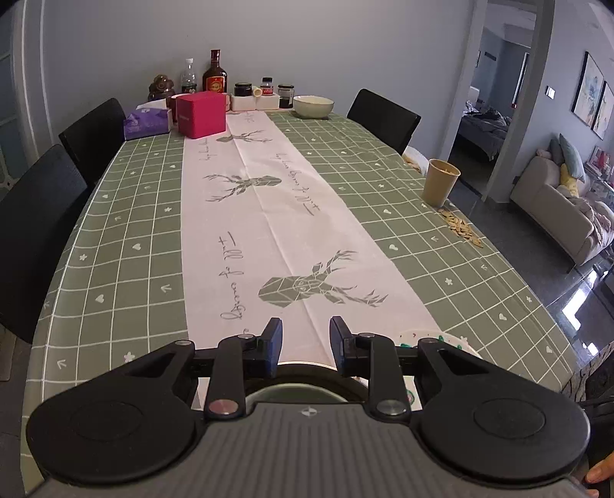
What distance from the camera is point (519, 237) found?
1.890 metres

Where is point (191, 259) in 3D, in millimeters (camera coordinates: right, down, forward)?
(-162, 5, 379)

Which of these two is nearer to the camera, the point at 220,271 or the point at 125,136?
the point at 220,271

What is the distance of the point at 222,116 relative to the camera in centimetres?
74.2

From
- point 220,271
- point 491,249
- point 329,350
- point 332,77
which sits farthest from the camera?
point 332,77

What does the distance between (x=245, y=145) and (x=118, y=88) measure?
0.682 m

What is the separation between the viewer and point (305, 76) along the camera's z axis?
3.382 feet

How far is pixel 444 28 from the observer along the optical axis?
0.981m

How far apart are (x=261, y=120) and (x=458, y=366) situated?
963mm

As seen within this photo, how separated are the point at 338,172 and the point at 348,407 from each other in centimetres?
61.2

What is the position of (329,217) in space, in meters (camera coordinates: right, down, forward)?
(0.038, -0.066, 0.487)

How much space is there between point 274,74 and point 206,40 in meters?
0.320

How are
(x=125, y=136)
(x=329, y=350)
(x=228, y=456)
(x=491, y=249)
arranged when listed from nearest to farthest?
(x=228, y=456)
(x=329, y=350)
(x=491, y=249)
(x=125, y=136)

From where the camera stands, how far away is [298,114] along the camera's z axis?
3.205ft

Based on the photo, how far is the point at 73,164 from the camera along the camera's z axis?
0.451 metres

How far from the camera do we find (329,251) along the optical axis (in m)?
0.424

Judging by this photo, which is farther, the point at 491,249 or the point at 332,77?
the point at 332,77

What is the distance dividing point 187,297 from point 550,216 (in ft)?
8.857

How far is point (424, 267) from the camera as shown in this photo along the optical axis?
421 mm

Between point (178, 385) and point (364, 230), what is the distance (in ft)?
1.420

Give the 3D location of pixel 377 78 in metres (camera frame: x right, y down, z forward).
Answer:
(0.324, -0.829, 1.123)

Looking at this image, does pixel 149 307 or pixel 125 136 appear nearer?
pixel 149 307

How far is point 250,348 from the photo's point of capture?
0.100 metres
